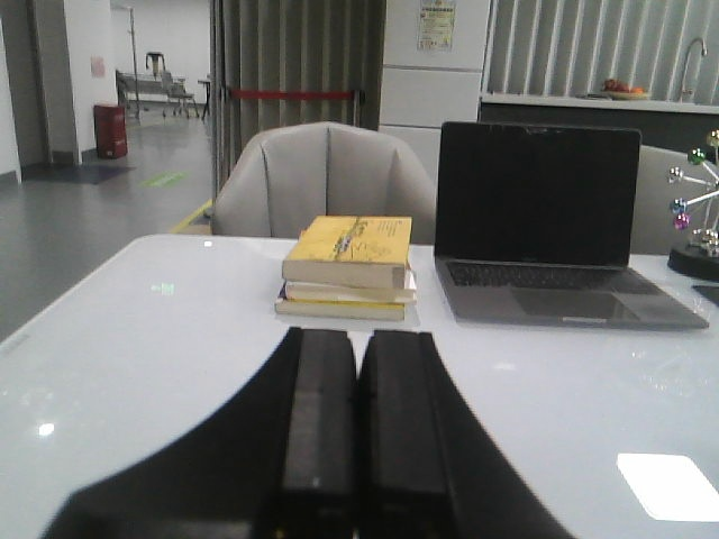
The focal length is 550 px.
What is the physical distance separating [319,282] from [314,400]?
0.555 metres

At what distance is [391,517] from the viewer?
0.227 ft

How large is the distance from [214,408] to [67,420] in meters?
0.113

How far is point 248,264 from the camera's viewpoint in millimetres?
806

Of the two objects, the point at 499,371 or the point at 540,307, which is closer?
the point at 499,371

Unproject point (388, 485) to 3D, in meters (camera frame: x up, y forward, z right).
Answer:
(-0.031, 0.071, 0.004)

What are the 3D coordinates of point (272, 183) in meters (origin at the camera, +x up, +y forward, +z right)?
(0.129, 1.161, -0.186)

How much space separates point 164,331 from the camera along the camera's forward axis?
23.44 inches

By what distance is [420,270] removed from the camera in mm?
811

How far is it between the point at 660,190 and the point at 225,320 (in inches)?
33.68

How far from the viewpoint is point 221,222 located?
106.7 centimetres

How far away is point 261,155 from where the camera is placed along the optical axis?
1.155m

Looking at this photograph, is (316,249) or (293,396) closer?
(293,396)

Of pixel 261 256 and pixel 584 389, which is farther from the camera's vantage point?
pixel 261 256

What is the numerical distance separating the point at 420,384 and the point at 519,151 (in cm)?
78.2

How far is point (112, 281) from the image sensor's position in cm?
72.8

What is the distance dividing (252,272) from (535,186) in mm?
439

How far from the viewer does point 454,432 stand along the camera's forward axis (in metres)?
0.083

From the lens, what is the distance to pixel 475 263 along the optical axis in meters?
0.828

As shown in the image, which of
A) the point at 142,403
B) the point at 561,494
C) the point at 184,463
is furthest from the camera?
the point at 142,403

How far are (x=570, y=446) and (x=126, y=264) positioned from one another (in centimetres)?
62.3

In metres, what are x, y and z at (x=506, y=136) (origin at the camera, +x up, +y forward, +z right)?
(0.161, 0.822, 0.217)

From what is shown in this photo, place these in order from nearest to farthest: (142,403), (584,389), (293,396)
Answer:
(293,396) → (142,403) → (584,389)
